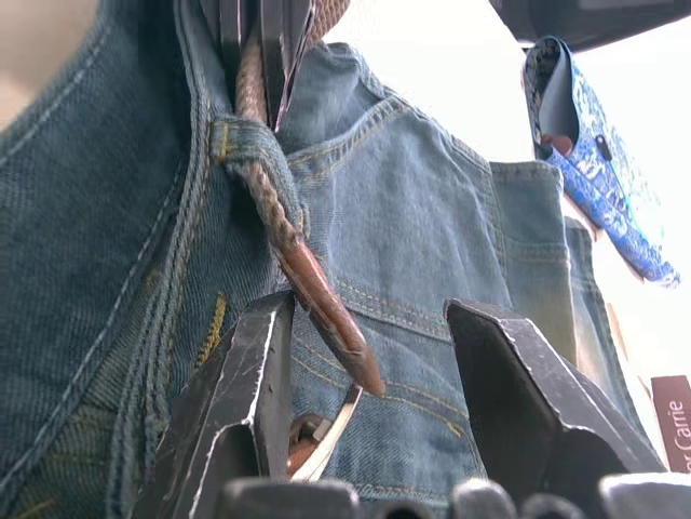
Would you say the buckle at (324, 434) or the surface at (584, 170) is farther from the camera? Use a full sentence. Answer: Of the buckle at (324, 434) and the surface at (584, 170), the camera is farther from the surface at (584, 170).
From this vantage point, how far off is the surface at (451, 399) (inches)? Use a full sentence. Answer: The distance between the lens and the surface at (451, 399) is 7.7 in.
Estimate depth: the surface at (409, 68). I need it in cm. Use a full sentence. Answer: The estimated depth of the surface at (409, 68) from the camera is 29.9 cm.
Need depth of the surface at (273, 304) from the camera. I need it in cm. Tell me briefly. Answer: The surface at (273, 304) sits 8.5 cm from the camera.
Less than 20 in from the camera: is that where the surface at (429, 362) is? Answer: Yes.
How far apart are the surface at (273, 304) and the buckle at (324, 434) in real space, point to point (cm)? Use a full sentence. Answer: The actual distance between the surface at (273, 304) and the buckle at (324, 434) is close to 3.7 cm.
